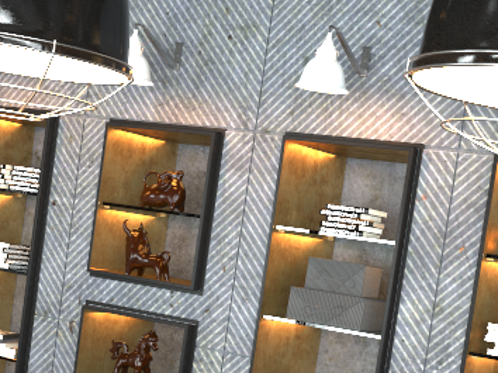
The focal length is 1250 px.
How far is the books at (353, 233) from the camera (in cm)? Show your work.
Endpoints: (319, 229), (381, 234)
True size ≈ 30.8 cm
Size in the image = √((381 − 319)² + (234 − 229)²) = 62 px
Distance from the camera = focal length × true size / size in the image = 1250 × 30.8 / 62 = 621.0 cm
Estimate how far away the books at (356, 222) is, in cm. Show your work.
Endpoints: (322, 222), (383, 222)
True size ≈ 30.1 cm
Size in the image = 383 − 322 = 61 px
Distance from the camera = focal length × true size / size in the image = 1250 × 30.1 / 61 = 616.8 cm
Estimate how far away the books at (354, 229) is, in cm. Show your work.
Endpoints: (319, 228), (382, 232)
True size ≈ 31.1 cm
Size in the image = √((382 − 319)² + (232 − 228)²) = 63 px
Distance from the camera = focal length × true size / size in the image = 1250 × 31.1 / 63 = 617.1 cm
